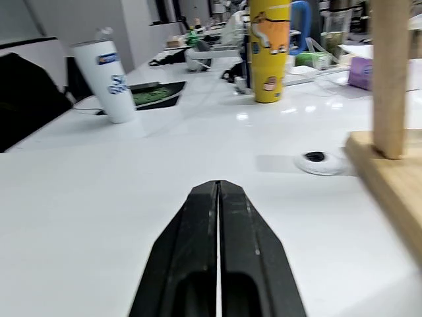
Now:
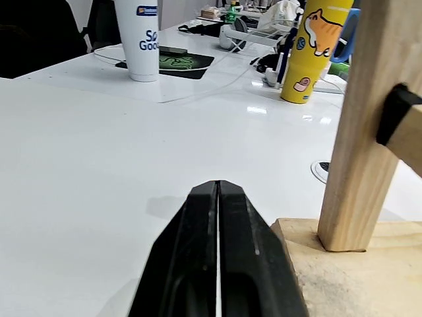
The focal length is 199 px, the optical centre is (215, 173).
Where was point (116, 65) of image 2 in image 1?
[95, 113]
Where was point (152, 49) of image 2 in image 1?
[122, 91]
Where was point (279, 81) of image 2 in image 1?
[248, 87]
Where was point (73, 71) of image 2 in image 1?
[57, 130]
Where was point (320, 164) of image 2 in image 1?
[305, 155]
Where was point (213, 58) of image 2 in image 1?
[184, 82]
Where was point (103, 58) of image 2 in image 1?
[82, 111]
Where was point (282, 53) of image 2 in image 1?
[244, 60]
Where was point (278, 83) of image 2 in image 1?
[248, 89]
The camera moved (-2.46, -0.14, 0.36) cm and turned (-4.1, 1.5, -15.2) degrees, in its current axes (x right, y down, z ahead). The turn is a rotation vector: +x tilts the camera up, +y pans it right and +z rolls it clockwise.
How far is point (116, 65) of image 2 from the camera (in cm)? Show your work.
Same point in image 1: (95, 113)
Lens distortion: small
With the camera's turn undone = (95, 113) rotated by (4.1, -1.5, 15.2) degrees = (107, 64)
Parallax in x = 107 - 116 = -9 px, too small to triangulate
Depth by eye ~ 54.4 cm
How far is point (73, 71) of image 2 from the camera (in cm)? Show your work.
Same point in image 1: (57, 130)
Lens distortion: small
With the camera's turn undone = (57, 130) rotated by (4.1, -1.5, 15.2) degrees = (64, 71)
Parallax in x = 64 - 73 = -9 px, too small to triangulate
Depth by eye ~ 47.5 cm
